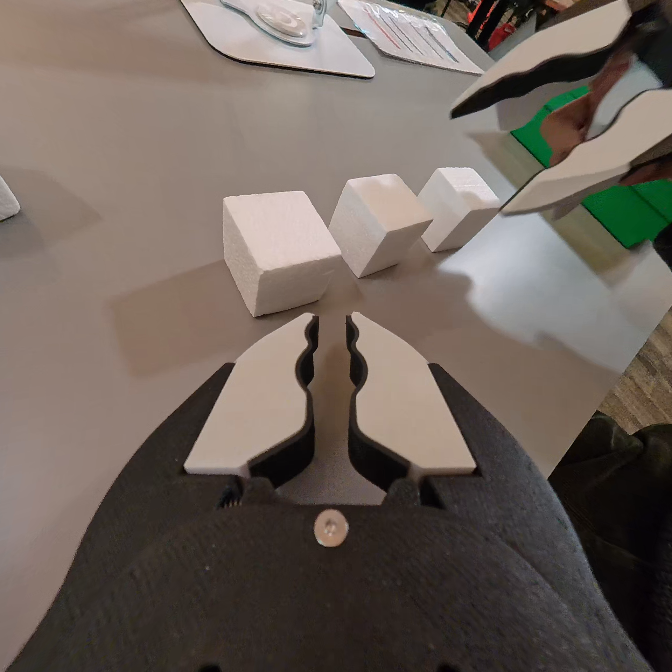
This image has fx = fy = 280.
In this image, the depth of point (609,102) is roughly 18.7 cm.
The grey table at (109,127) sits 20.2 cm from the camera.
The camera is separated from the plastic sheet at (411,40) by 51.2 cm.
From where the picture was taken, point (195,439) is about 6.9 cm away.
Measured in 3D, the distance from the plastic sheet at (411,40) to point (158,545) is 75.7 cm.
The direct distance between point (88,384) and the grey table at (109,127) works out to 19.1 cm.
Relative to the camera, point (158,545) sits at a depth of 4.8 cm.
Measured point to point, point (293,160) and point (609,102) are 23.0 cm apart.
